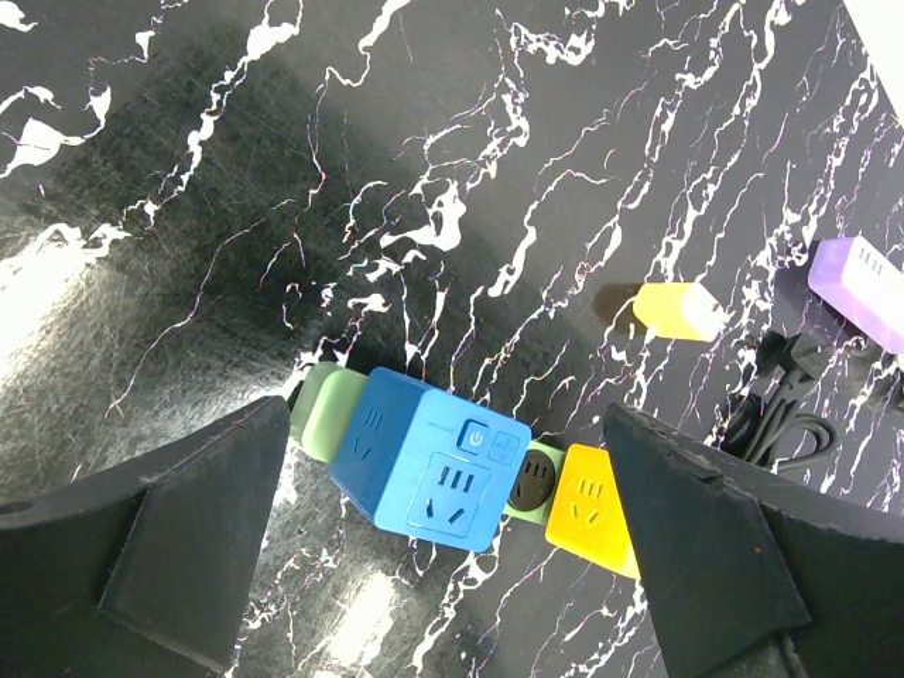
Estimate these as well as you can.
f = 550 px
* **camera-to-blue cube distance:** 21.9 cm.
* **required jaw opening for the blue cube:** 7.7 cm.
